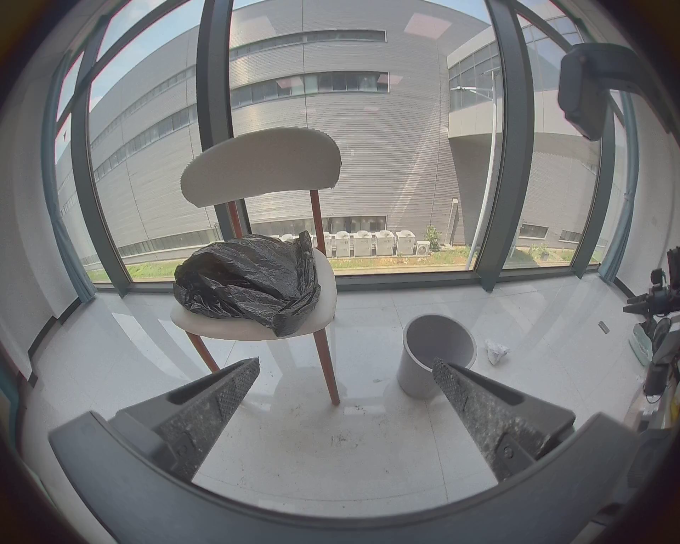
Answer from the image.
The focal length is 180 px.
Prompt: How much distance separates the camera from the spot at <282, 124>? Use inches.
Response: 25.9 in

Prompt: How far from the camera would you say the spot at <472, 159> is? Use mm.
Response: 734 mm

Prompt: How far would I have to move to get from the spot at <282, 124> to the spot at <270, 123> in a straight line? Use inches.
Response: 2.2 in

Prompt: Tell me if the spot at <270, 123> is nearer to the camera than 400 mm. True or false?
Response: false

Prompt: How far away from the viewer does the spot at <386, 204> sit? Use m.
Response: 0.878 m

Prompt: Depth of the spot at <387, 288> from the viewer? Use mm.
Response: 1036 mm

